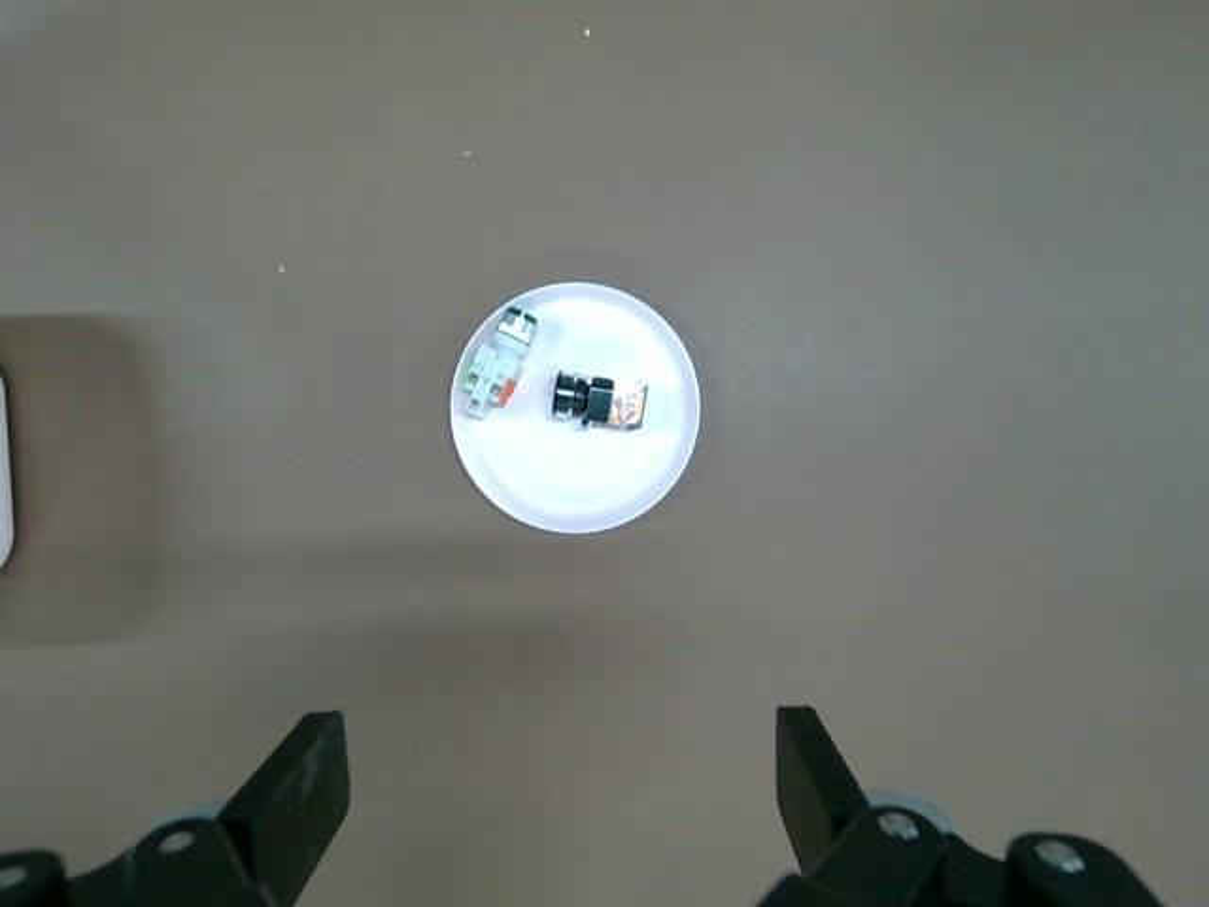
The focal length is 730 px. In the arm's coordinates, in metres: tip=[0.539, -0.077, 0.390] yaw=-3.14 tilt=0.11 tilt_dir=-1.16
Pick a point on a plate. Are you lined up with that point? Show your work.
Plate: pixel (560, 477)
Spot straight below the gripper: (611, 528)
Error right in the picture ≈ -0.039 m
Error up in the picture ≈ 0.037 m
Picture right, in the arm's axes = (cos(yaw), sin(yaw)) = (cos(-3.14), sin(-3.14)) = (-1.000, -0.002)
Picture up, in the arm's axes = (-sin(yaw), cos(yaw)) = (0.002, -1.000)
Move = error right * picture right + error up * picture up = -0.039 * (-1.000, -0.002) + 0.037 * (0.002, -1.000) = (0.039, -0.037) m
New position = tip + move = (0.539, -0.077) + (0.039, -0.037) = (0.578, -0.114) m
Length of the move = sqrt(0.039^2 + (-0.037)^2) = 0.054 m
Lined up (within 0.02 m)? 0.054 >= 0.02, so no
